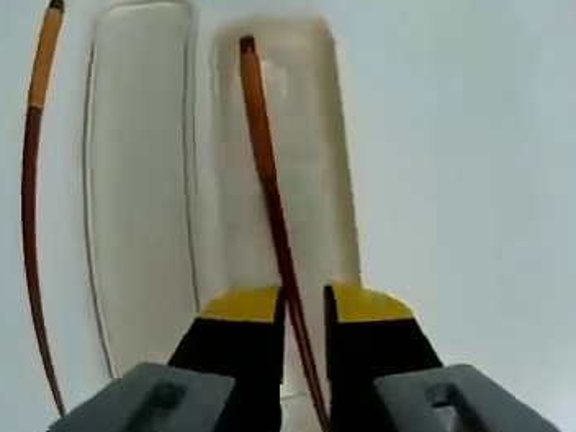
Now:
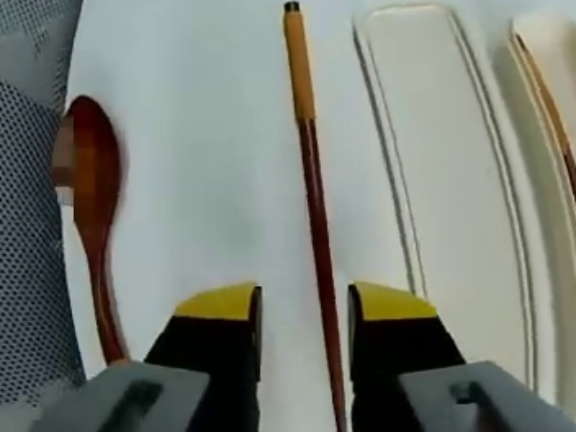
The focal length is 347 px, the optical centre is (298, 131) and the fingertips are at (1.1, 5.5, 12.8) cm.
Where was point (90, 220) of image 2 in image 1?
out of view
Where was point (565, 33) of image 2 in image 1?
[317, 37]
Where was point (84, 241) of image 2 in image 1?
out of view
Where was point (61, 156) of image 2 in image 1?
out of view
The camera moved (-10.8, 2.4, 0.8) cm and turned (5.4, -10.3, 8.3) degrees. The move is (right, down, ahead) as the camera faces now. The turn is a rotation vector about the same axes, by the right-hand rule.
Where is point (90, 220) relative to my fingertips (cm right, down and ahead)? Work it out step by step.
Same point in image 1: out of view, so can't triangulate
Depth by eye: about 13.5 cm
Right of the camera: about -9.6 cm
Down from the camera: about 4.1 cm
Offset = (right, down, depth) - fingertips = (-9.6, 4.1, 13.5) - (1.1, 5.5, 12.8) = (-10.7, -1.4, 0.7) cm
Between the fingers? no
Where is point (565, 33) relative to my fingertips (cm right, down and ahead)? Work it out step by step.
Same point in image 1: (317, 37)
Lens distortion: too large to triangulate
Depth by eye: about 13.5 cm
Right of the camera: about 13.8 cm
Down from the camera: about -5.1 cm
Offset = (right, down, depth) - fingertips = (13.8, -5.1, 13.5) - (1.1, 5.5, 12.8) = (12.7, -10.6, 0.7) cm
Between the fingers? no
